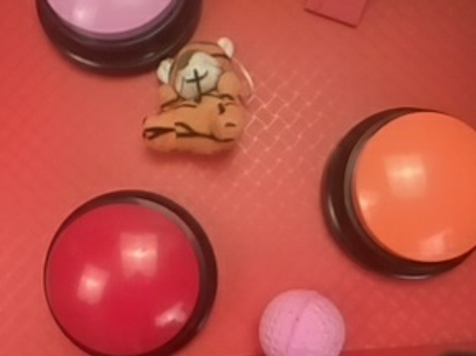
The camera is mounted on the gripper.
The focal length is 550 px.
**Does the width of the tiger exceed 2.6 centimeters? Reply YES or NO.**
YES

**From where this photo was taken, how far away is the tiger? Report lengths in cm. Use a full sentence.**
The image puts the tiger at a depth of 25.2 centimeters.

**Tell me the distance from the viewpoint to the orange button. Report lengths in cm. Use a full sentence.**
From the lens, the orange button is about 24.3 centimeters away.

